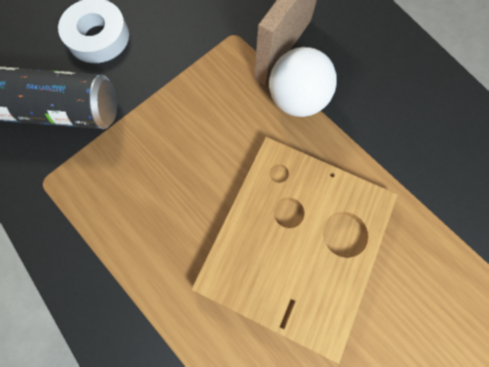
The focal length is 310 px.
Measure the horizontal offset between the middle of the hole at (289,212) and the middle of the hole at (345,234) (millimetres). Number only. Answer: 57
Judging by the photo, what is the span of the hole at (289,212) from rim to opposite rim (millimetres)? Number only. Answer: 30
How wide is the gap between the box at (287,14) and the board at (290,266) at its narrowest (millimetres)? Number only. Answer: 69
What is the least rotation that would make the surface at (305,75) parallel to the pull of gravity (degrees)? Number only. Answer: 67
